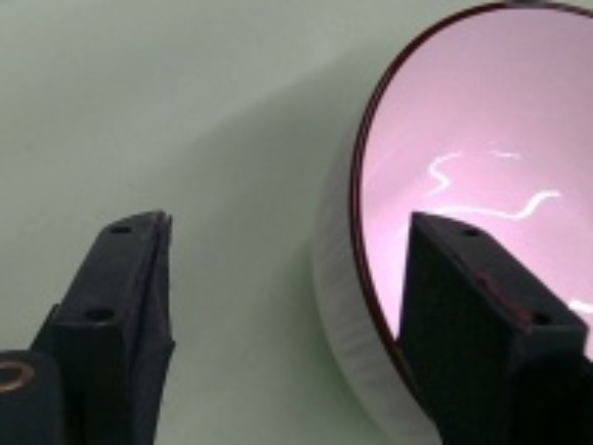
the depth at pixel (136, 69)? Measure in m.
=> 0.19m.
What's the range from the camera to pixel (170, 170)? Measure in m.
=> 0.19m.
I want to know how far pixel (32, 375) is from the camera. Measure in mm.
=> 68mm.
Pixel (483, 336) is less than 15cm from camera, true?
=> Yes.
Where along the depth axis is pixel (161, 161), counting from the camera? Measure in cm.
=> 19cm.
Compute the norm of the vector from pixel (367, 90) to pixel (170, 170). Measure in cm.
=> 7cm.
